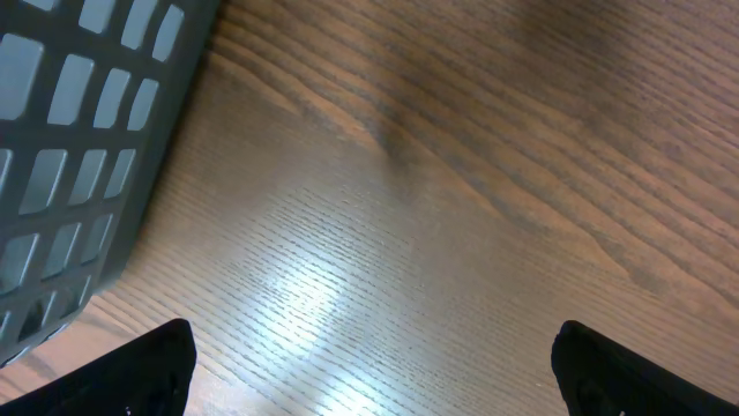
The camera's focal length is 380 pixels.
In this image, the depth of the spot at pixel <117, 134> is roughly 17 cm.
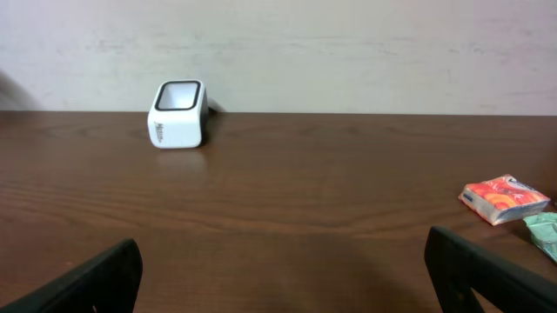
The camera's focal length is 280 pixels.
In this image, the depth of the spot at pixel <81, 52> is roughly 58 cm.
